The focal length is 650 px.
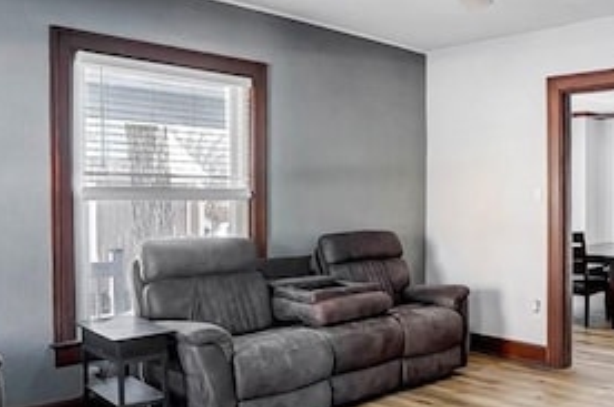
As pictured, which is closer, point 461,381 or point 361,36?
point 461,381

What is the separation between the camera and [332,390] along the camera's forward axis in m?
4.10

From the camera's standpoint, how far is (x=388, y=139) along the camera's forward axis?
5943 millimetres

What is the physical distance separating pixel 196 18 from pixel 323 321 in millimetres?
2272

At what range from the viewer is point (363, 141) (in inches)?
227

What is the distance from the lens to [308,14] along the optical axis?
5171 mm

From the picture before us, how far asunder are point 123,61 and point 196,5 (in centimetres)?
67

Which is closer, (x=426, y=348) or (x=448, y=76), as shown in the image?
(x=426, y=348)

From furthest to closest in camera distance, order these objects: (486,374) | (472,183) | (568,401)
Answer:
(472,183) → (486,374) → (568,401)

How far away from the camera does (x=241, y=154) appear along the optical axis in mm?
5113

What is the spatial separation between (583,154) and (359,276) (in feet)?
18.1

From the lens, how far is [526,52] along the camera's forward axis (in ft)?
17.4

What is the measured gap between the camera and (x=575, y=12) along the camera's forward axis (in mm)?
4628

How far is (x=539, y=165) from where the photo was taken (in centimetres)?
520

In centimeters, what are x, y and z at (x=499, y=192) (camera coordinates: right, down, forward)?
(170, -10, 553)

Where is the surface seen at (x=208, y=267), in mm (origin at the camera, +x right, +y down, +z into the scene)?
(-598, 425, 4493)

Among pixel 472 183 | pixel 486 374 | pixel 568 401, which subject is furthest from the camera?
pixel 472 183

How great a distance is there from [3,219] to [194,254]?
3.42 ft

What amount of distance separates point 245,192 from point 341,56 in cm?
146

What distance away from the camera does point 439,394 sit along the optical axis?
445 centimetres

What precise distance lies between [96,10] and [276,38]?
1.30 metres

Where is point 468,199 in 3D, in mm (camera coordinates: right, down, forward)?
(1493, -42, 5816)

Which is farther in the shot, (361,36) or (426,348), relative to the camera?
(361,36)
